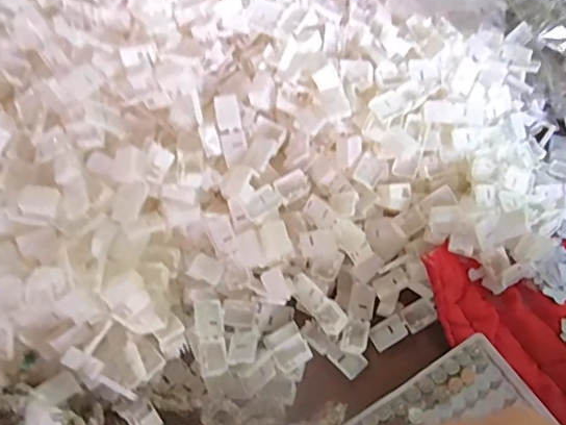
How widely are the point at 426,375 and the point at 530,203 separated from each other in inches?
6.78

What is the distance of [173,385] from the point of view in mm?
446

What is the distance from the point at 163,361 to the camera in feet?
1.404

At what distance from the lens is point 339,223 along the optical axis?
450 millimetres

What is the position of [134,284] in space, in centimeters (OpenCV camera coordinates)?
(-9.9, 5.0, 42.2)

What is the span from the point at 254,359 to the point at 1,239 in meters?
0.204

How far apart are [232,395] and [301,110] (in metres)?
0.224

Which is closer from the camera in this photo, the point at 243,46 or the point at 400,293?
the point at 400,293

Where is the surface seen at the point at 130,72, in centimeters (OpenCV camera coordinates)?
(-11.1, -10.5, 46.9)

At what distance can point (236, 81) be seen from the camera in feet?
1.611

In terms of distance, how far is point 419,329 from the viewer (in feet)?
1.460

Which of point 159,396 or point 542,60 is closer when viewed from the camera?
point 159,396

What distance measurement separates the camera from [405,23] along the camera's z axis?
0.493 m

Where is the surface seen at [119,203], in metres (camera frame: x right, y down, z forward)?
(-0.117, -0.006, 0.455)

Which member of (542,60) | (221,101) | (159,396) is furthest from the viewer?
(542,60)

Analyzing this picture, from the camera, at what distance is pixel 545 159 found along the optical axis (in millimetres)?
510

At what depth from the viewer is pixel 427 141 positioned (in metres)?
0.468

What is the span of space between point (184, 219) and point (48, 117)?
0.134 metres

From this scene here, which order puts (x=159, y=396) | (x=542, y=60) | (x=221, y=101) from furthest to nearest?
(x=542, y=60) → (x=221, y=101) → (x=159, y=396)

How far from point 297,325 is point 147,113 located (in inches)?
8.13

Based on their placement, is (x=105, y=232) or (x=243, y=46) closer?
(x=105, y=232)

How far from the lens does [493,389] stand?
404 millimetres

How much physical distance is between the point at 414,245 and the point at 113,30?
0.293 metres
